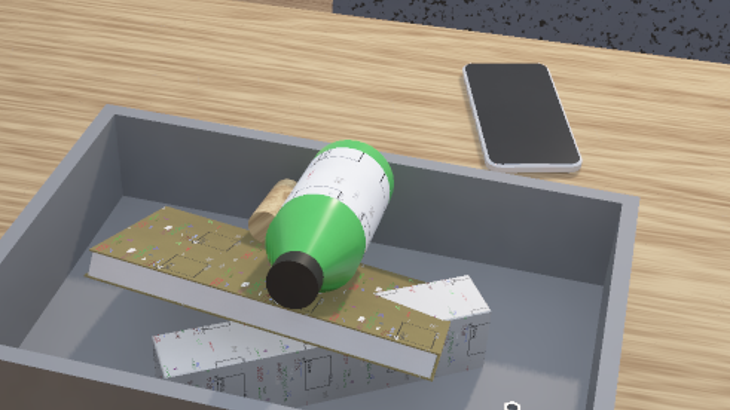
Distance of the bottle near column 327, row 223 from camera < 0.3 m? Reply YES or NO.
NO
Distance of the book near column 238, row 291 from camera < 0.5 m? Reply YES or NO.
NO
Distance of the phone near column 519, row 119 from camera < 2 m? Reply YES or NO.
YES
